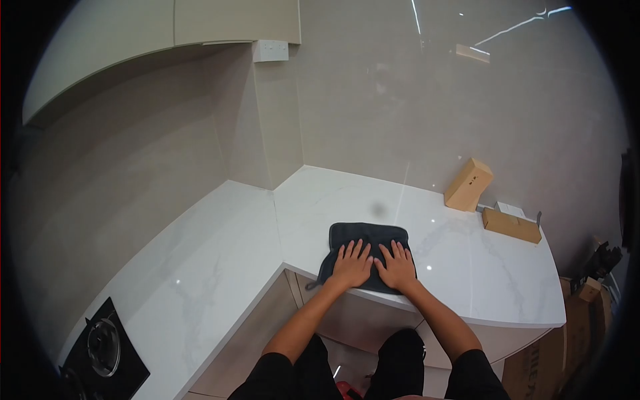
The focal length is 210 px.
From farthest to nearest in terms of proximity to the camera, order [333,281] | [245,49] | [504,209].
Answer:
[504,209] > [245,49] > [333,281]

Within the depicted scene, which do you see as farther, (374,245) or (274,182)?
(274,182)

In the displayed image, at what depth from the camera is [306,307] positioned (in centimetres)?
41.6

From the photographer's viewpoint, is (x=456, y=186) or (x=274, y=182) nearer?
(x=456, y=186)

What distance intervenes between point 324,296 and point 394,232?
0.353m

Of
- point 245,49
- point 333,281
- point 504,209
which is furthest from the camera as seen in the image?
point 504,209

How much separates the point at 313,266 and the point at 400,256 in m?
0.260

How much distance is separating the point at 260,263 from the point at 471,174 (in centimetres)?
82.9

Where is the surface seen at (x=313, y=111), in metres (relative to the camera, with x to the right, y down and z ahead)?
(-0.042, -0.488, 1.055)

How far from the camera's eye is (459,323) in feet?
1.001

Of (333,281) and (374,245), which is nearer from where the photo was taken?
(333,281)

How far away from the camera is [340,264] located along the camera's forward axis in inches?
21.88

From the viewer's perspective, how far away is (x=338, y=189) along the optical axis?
2.937 ft

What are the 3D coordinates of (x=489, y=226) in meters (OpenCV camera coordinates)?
(0.664, 0.101, 0.606)

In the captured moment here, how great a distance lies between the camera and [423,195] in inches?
32.52

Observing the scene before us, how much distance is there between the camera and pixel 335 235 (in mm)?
671

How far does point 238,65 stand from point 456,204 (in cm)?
104.7

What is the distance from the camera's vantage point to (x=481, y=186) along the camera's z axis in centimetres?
64.0

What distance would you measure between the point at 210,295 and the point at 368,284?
0.441 m

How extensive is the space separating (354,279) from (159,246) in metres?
0.747

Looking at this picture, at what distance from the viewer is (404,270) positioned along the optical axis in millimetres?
512

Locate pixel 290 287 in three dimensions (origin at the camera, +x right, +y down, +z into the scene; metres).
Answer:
(-0.115, 0.329, 0.723)

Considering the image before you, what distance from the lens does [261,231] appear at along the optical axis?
27.86 inches
